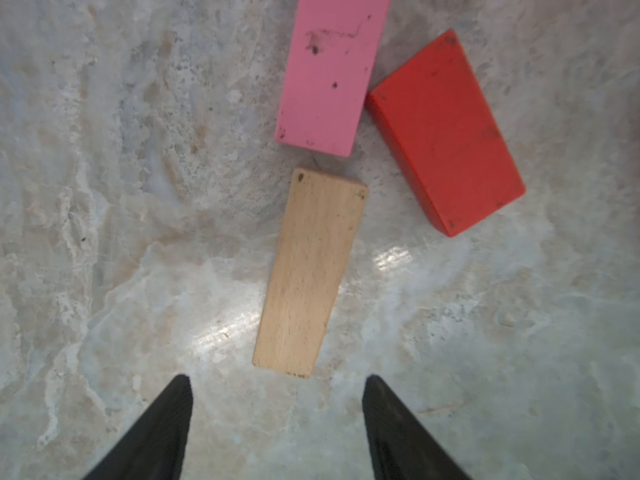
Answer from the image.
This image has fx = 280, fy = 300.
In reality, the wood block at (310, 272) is thirty millimetres wide.
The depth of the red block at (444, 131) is ninety-nine millimetres.
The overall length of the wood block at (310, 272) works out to ninety-two millimetres.
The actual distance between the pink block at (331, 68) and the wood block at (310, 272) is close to seventy-four millimetres.
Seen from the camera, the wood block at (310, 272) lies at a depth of one hundred twenty millimetres.
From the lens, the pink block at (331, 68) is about ninety-six millimetres away.
